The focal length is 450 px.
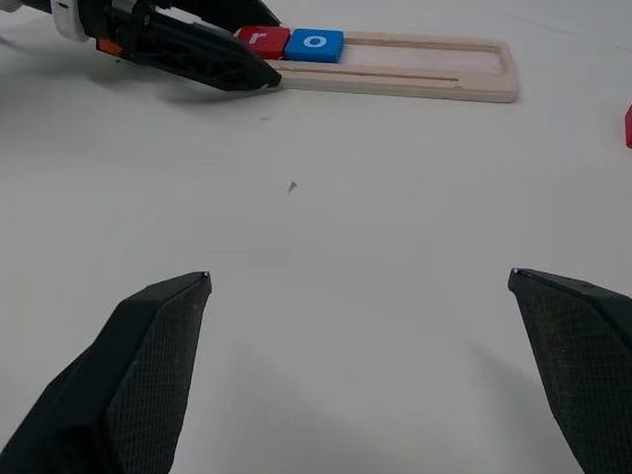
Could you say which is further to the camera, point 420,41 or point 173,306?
point 420,41

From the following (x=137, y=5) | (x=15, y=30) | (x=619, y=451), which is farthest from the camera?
(x=15, y=30)

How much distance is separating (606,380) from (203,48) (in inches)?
8.45

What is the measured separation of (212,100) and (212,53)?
0.03m

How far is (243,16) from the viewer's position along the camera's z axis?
27.5 centimetres

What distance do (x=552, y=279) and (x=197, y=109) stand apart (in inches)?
7.68

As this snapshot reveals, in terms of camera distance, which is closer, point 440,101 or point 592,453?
point 592,453

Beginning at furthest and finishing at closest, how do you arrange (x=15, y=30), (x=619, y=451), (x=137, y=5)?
(x=15, y=30), (x=137, y=5), (x=619, y=451)

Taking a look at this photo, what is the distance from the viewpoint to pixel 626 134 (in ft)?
0.71

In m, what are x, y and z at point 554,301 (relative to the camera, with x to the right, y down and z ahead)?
(0.046, 0.012, 0.086)

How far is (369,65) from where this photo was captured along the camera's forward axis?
26.0cm

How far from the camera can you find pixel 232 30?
27.9 cm

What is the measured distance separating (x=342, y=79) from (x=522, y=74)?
10.4cm

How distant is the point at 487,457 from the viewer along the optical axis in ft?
0.37

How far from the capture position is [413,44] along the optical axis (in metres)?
0.27

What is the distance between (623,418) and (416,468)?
0.206ft

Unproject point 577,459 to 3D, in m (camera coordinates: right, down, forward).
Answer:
(0.046, 0.039, 0.077)

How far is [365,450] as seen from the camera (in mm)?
118

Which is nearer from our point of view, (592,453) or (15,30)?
(592,453)

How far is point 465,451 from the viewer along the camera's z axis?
116mm

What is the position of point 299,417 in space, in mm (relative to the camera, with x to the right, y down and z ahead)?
(-4, 48, 119)

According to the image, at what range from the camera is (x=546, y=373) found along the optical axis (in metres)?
0.09
